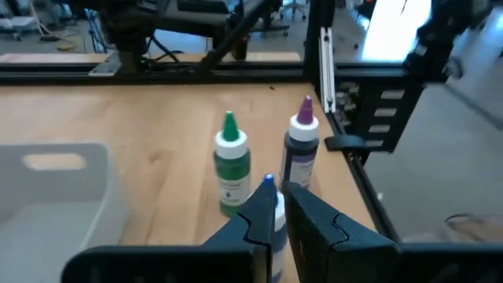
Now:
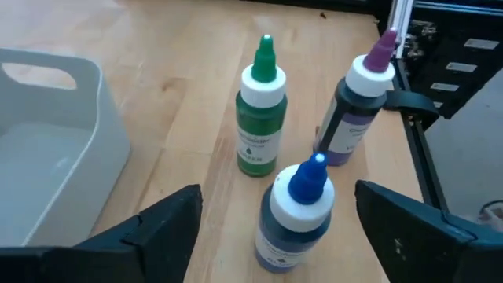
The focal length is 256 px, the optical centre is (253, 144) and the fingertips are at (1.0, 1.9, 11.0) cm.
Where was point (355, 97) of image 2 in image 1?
[297, 143]
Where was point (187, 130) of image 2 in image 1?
[175, 189]
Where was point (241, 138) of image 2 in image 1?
[221, 186]
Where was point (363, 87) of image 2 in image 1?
[300, 135]
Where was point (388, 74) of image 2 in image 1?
[314, 124]
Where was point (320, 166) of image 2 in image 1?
[270, 182]
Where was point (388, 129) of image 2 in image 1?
[335, 165]
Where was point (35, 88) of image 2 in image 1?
[48, 172]
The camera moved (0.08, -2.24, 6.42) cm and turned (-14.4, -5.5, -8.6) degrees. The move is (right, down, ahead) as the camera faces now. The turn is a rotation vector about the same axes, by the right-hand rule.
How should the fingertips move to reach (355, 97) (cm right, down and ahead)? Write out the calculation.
In image 1: (297, 143)
Lens distortion: small
Without the rotation = (297, 143) rotated by (14.4, 5.5, 8.6) degrees = (329, 86)
Shift in x = 329 − 355 = -26 px
Pixels from centre = 329 − 253 = 76 px
Depth = (focal length × move right − pixels from centre × move ahead) ÷ shift = (256 × 0.08 − 76 × 6.42) ÷ (-26) = (20.48 − 487.92) ÷ (-26) = -467.44 ÷ (-26) = 18.0 cm
Right of the camera = (x − centre x) × depth ÷ focal length = (355 − 253) × 18.0 ÷ 256 = 7.2 cm
Down from the camera = (y − centre y) × depth ÷ focal length = (97 − 144) × 18.0 ÷ 256 = -3.3 cm
From the fingertips = (right, down, depth) − fingertips = (7.2, -3.3, 18.0) − (1.0, 1.9, 11.0) = (6.2, -5.2, 7.0) cm
If I closed now, would that point be between the fingertips? no
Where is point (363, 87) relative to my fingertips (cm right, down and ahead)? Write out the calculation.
In image 1: (300, 135)
Lens distortion: small
Without the rotation = (300, 135) rotated by (14.4, 5.5, 8.6) degrees = (334, 77)
Shift in x = 334 − 363 = -29 px
Pixels from centre = 334 − 253 = 81 px
Depth = (focal length × move right − pixels from centre × move ahead) ÷ shift = (256 × 0.08 − 81 × 6.42) ÷ (-29) = (20.48 − 520.02) ÷ (-29) = -499.54 ÷ (-29) = 17.2 cm
Right of the camera = (x − centre x) × depth ÷ focal length = (363 − 253) × 17.2 ÷ 256 = 7.4 cm
Down from the camera = (y − centre y) × depth ÷ focal length = (87 − 144) × 17.2 ÷ 256 = -3.8 cm
From the fingertips = (right, down, depth) − fingertips = (7.4, -3.8, 17.2) − (1.0, 1.9, 11.0) = (6.4, -5.7, 6.2) cm
If I closed now, would that point be between the fingertips? no
